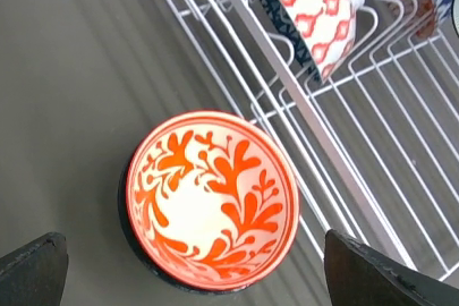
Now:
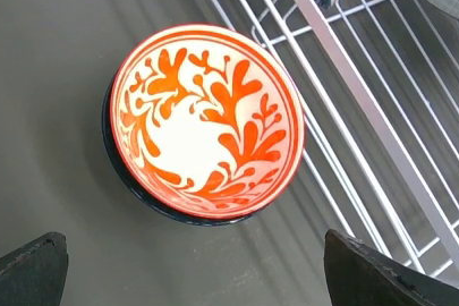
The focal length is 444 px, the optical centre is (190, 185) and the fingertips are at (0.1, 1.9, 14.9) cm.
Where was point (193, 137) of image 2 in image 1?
[198, 206]
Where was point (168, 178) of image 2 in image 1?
[176, 247]
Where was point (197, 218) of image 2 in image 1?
[204, 290]
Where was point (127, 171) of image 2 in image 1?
[140, 247]
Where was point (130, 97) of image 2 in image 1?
[142, 176]
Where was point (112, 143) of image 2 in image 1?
[127, 221]
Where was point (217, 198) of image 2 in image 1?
[220, 266]
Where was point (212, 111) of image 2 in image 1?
[215, 182]
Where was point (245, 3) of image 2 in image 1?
[243, 82]
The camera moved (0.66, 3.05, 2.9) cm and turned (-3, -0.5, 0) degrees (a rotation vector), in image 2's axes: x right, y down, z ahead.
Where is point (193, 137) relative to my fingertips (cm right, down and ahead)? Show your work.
Match in image 1: (198, 206)
Lens distortion: small
Corrected for the turn = (198, 206) rotated by (3, 0.5, 0) degrees = (202, 183)
Disparity in y = 183 - 137 = 46 px
Pixels from centre = 183 - 185 = -2 px
Depth = (focal length * move down - pixels from centre * move ahead) / disparity = (444 * 3.05 - (-2) * 2.9) / 46 = (1354.2 - (-5.8)) / 46 = 1360 / 46 = 29.6 cm
Right of the camera = (x - centre x) * depth / focal length = (193 - 190) * 29.6 / 444 = 0.2 cm
Down from the camera = (y - centre y) * depth / focal length = (137 - 185) * 29.6 / 444 = -3.2 cm
From the fingertips = (right, down, depth) - fingertips = (0.2, -3.2, 29.6) - (0.1, 1.9, 14.9) = (0.1, -5.1, 14.7) cm
Between the fingers? no
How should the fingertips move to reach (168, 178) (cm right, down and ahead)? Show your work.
Match in image 1: (176, 247)
Lens distortion: small
Corrected for the turn = (176, 247) rotated by (3, 0.5, 0) degrees = (180, 223)
Disparity in y = 223 - 178 = 45 px
Pixels from centre = 223 - 185 = 38 px
Depth = (focal length * move down - pixels from centre * move ahead) / disparity = (444 * 3.05 - 38 * 2.9) / 45 = (1354.2 - 110.2) / 45 = 1244 / 45 = 27.6 cm
Right of the camera = (x - centre x) * depth / focal length = (168 - 190) * 27.6 / 444 = -1.4 cm
Down from the camera = (y - centre y) * depth / focal length = (178 - 185) * 27.6 / 444 = -0.4 cm
From the fingertips = (right, down, depth) - fingertips = (-1.4, -0.4, 27.6) - (0.1, 1.9, 14.9) = (-1.5, -2.3, 12.7) cm
Between the fingers? no
